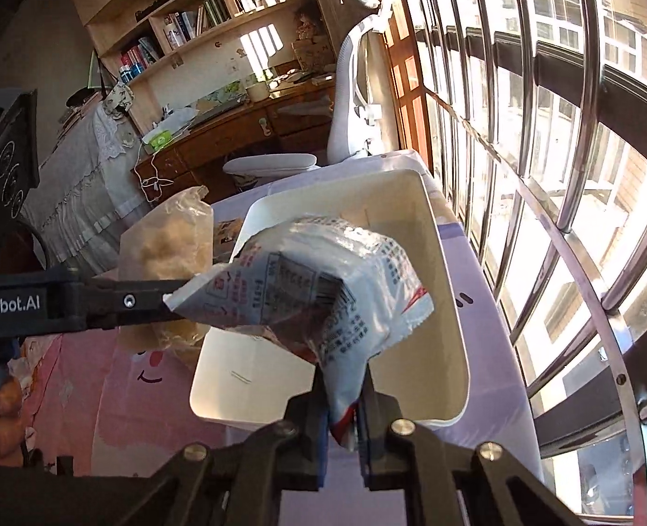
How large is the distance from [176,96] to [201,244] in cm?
196.1

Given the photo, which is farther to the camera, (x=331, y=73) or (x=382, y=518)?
(x=331, y=73)

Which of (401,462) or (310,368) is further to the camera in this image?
(310,368)

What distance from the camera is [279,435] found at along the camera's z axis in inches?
2.80

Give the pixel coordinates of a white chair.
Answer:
(358, 93)

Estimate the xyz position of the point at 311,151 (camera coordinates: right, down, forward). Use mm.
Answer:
(-59, -517, 1263)

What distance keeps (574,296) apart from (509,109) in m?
0.29

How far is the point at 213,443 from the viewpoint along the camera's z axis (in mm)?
283

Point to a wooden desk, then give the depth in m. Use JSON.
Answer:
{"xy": [254, 127], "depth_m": 1.176}

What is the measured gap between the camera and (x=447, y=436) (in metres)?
0.22

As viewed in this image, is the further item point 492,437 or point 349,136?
point 349,136

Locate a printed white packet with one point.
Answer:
(321, 292)

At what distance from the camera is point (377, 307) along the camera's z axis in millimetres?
91

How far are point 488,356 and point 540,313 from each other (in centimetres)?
19.7

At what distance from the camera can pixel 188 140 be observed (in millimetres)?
1206

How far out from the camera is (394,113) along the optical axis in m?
0.90

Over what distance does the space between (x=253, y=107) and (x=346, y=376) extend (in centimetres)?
128.4

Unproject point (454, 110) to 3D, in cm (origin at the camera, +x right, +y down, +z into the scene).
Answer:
(29.4, -36.2, 55.4)

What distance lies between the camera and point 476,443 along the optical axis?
20.4cm

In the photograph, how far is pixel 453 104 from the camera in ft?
1.85
